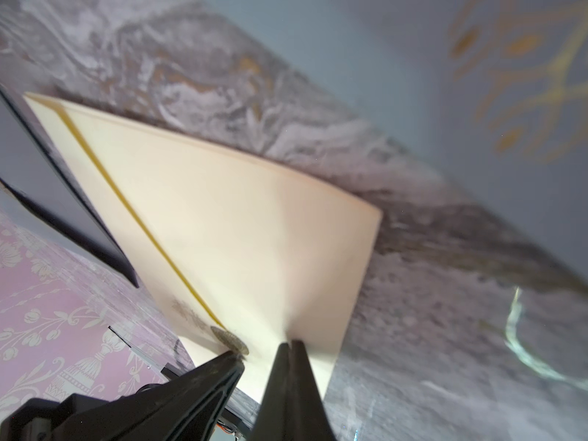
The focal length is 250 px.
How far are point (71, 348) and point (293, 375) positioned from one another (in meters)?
0.684

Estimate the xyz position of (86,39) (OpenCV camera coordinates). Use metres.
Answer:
(-0.046, -0.038, 0.053)

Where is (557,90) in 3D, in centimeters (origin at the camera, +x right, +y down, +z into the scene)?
(2.7, -1.3, 2.6)

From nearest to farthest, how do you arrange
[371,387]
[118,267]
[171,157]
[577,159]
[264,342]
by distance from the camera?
[577,159], [171,157], [371,387], [264,342], [118,267]

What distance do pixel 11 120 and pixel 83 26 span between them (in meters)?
0.086

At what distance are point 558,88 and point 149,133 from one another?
2.88 inches

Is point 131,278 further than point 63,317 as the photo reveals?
No

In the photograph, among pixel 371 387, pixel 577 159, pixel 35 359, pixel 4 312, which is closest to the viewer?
pixel 577 159

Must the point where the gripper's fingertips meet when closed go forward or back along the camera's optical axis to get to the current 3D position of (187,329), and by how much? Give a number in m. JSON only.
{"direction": "forward", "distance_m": 0.075}

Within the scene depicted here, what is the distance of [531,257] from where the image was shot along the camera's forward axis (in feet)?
0.123

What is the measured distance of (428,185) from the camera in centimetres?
3.8

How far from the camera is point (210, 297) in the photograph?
0.113 metres

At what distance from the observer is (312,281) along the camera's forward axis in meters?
0.067

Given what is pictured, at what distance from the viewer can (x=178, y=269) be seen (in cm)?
10.9

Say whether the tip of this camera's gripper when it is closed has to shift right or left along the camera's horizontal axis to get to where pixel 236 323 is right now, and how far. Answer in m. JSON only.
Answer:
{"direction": "left", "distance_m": 0.025}

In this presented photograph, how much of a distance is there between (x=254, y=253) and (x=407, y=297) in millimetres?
41

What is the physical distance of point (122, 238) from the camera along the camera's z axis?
0.388 ft

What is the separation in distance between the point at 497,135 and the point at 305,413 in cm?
6.8

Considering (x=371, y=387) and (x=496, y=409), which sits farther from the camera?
(x=371, y=387)

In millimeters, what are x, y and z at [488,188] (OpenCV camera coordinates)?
(27, -4, 35)

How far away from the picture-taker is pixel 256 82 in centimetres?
4.1

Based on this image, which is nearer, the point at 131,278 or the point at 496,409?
the point at 496,409

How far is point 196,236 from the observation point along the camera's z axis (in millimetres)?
82

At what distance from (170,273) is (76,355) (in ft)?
2.081

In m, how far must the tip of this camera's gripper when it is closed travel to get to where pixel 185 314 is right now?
0.087

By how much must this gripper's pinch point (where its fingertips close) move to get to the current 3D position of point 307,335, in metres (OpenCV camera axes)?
(0.006, -0.011, -0.008)

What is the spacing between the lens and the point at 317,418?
6.2 cm
